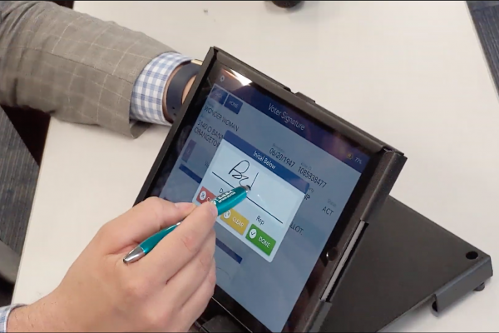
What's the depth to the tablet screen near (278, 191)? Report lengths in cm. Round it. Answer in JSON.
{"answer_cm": 59}
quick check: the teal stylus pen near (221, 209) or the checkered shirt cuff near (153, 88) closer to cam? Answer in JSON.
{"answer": "teal stylus pen"}
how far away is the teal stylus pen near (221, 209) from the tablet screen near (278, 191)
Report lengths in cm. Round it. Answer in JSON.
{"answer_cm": 6}
